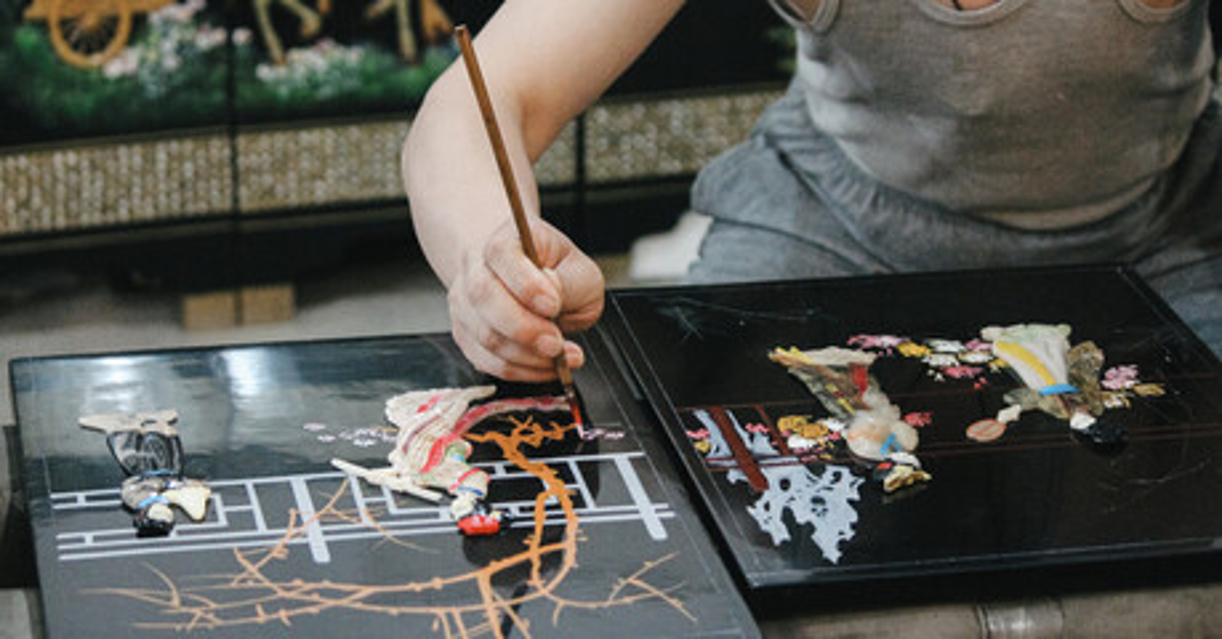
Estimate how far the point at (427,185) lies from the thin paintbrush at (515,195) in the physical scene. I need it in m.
I get 0.21 meters.
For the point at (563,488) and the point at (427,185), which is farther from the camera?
The point at (427,185) is farther.
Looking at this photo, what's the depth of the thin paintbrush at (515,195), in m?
About 1.26 meters from the camera.
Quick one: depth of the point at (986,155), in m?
About 1.57 meters from the camera.
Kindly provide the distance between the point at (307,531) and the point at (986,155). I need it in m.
They're about 0.54 meters apart.
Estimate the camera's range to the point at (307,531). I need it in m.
It's about 1.19 meters away.
